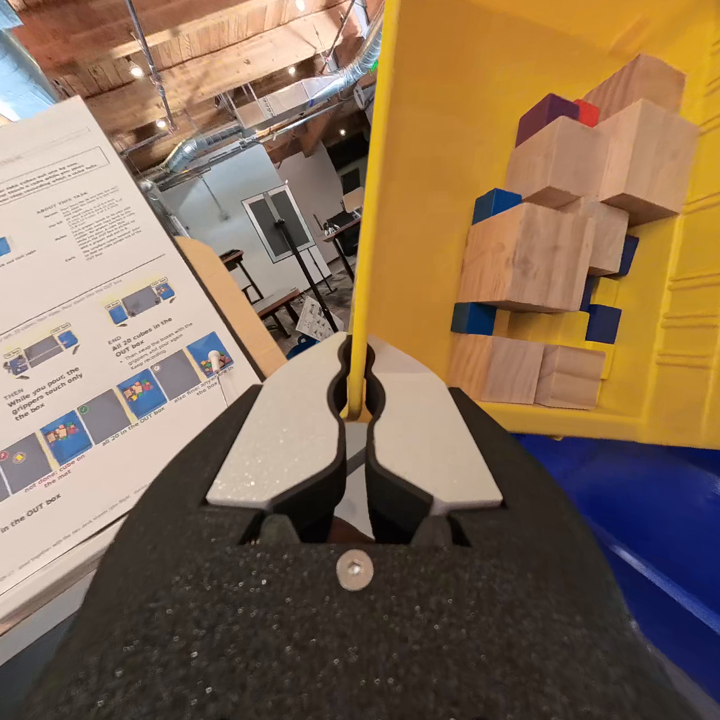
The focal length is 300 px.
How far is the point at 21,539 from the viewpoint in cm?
23.0

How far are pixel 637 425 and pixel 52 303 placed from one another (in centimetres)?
47.1

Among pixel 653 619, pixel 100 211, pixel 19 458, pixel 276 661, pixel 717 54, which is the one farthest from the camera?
pixel 100 211

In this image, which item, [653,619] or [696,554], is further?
[696,554]

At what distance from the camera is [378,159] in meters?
0.111

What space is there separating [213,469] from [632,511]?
26.3 centimetres

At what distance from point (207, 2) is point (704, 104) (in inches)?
177.34

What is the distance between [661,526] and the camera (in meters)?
0.188

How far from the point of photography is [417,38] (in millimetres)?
185

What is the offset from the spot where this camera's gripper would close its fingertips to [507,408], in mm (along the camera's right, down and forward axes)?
(82, 36, 22)

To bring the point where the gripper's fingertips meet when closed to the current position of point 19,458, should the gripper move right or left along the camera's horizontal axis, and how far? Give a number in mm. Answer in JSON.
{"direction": "left", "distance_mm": 275}

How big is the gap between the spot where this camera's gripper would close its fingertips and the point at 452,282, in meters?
0.091

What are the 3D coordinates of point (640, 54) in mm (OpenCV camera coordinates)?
(161, -176, 174)

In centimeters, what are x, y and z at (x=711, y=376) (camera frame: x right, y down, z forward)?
(19.3, 0.9, 16.6)

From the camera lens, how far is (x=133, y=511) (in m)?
0.061

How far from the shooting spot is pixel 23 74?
6.302ft

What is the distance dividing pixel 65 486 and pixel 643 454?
451mm

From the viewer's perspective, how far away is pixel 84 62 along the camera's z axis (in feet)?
8.764

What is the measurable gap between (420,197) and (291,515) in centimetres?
19.1

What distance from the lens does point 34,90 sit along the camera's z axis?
206.6 centimetres

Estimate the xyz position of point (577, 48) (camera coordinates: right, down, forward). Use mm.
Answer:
(147, -211, 205)

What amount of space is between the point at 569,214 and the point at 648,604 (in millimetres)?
185

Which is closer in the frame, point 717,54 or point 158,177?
point 717,54

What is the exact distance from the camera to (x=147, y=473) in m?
0.248

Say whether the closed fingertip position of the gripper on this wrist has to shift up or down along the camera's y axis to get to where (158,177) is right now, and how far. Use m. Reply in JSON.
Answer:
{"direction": "up", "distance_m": 2.716}

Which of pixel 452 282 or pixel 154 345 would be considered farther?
pixel 154 345

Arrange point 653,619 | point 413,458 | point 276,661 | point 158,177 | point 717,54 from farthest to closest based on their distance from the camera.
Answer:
1. point 158,177
2. point 717,54
3. point 653,619
4. point 413,458
5. point 276,661
